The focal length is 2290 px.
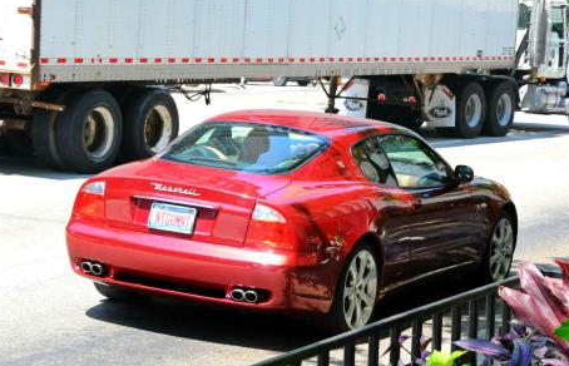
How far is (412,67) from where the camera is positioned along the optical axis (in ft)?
142

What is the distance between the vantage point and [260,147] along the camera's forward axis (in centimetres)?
1520

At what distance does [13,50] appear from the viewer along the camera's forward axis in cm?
2781

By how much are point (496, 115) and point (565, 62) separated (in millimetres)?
3308

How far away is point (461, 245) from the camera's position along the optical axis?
16976 mm

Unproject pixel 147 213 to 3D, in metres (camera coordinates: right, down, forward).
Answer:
(-0.85, 0.19, 14.25)

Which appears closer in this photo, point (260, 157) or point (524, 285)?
point (524, 285)

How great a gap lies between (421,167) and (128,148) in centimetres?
1503

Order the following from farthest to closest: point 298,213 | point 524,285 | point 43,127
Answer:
1. point 43,127
2. point 298,213
3. point 524,285

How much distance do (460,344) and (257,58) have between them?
1079 inches

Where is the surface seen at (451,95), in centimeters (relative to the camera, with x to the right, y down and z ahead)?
(334, -174, 4565)

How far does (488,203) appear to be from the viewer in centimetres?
1759

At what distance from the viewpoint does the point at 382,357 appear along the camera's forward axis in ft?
41.0

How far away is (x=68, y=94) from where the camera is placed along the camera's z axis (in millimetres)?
29628

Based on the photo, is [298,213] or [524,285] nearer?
[524,285]

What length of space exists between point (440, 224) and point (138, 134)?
595 inches

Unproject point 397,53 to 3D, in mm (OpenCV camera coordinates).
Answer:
(2099, -2401, 42274)

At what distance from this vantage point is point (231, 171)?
1466 centimetres

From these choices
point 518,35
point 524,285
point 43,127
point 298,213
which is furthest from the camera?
point 518,35

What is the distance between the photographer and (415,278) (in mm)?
16034

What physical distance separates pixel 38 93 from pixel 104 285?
13806 millimetres

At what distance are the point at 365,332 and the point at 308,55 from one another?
30.2 meters

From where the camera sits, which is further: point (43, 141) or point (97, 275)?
point (43, 141)
